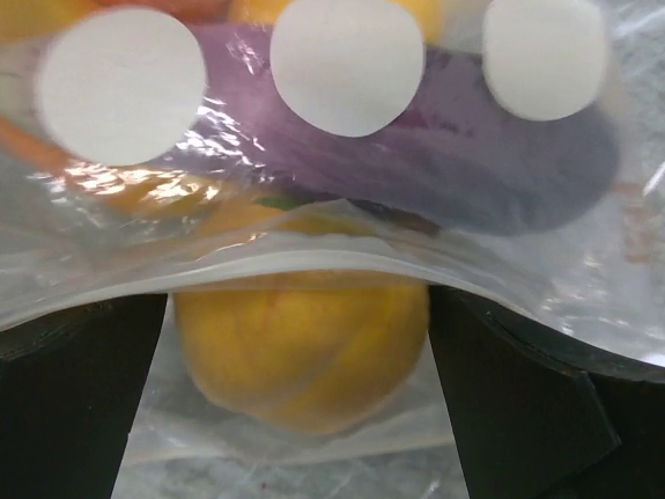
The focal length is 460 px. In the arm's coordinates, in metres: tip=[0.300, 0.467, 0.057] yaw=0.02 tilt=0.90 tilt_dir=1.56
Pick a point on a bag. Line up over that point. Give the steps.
Bag: at (236, 126)
Going straight down, the gripper lands at: (292, 281)
Error right in the image ~ -0.015 m
Error up in the image ~ 0.045 m
Image right, in the arm's axes = (cos(yaw), sin(yaw)) = (cos(0.02), sin(0.02)) = (1.000, 0.020)
Image up, in the arm's axes = (-sin(yaw), cos(yaw)) = (-0.020, 1.000)
Move = error right * image right + error up * image up = -0.015 * (1.000, 0.020) + 0.045 * (-0.020, 1.000) = (-0.016, 0.045) m
Target = tip + move = (0.300, 0.467) + (-0.016, 0.045) = (0.284, 0.512) m
Length of the move = sqrt((-0.016)**2 + 0.045**2) = 0.048 m
Lined up already (within 0.02 m)? 0.048 >= 0.02, so no
